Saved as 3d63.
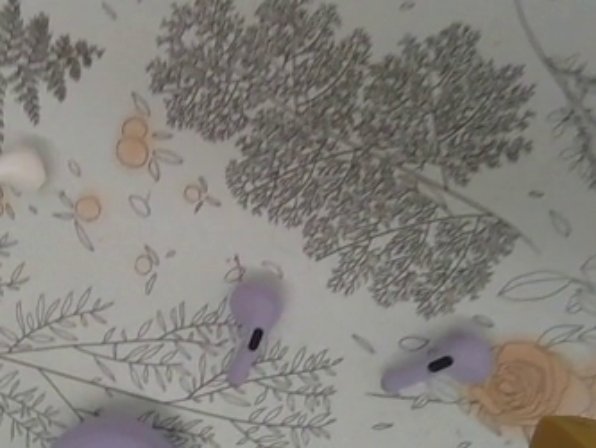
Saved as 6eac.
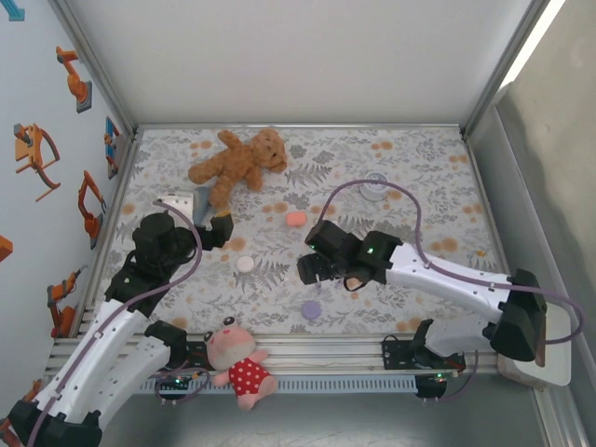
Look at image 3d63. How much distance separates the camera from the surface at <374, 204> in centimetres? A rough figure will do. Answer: 23
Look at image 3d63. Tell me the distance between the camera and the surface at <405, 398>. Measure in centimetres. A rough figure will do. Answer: 23
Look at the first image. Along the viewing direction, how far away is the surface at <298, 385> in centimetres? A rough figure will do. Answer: 23
